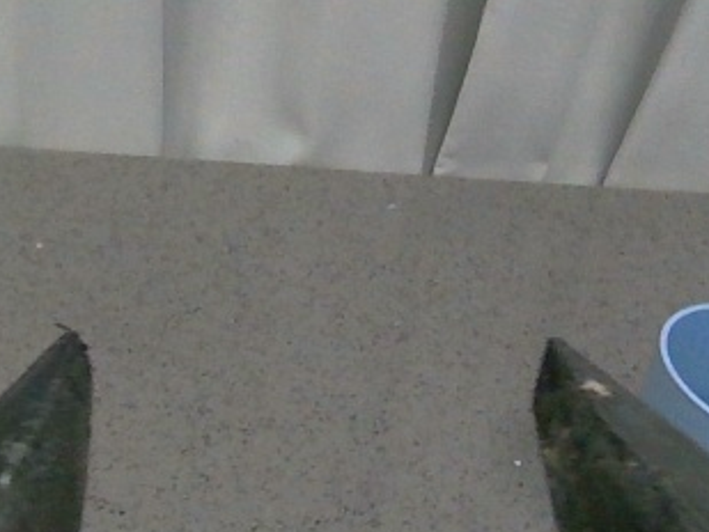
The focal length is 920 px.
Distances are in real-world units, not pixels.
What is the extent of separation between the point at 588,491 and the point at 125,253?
49.1cm

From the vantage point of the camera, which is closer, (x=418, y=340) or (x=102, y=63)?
(x=418, y=340)

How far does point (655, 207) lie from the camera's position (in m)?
0.69

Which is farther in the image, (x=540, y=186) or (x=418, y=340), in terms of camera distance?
(x=540, y=186)

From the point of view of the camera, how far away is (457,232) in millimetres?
624

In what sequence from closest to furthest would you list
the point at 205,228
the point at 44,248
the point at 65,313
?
the point at 65,313 → the point at 44,248 → the point at 205,228

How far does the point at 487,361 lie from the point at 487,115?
7.72 inches

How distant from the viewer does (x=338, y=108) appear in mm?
633

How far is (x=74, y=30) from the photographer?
57.8 centimetres

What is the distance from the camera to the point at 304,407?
0.48 metres

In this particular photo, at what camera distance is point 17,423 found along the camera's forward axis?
0.08 m

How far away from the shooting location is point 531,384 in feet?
1.70

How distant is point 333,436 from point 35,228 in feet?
0.78

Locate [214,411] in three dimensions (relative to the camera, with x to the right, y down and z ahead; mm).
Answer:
(-71, 73, 464)

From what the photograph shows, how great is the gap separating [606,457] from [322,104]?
1.838 feet

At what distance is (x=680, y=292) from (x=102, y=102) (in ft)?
1.31

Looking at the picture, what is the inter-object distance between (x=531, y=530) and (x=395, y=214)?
0.818ft

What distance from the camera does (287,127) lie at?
0.65 metres

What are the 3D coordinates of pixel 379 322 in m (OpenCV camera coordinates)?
(0.013, 0.032, 0.541)

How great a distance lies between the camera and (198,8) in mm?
591

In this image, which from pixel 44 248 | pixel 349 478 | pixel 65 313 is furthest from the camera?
pixel 44 248

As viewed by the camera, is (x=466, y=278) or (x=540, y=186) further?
(x=540, y=186)

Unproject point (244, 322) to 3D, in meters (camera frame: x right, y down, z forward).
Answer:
(-0.063, 0.031, 0.521)
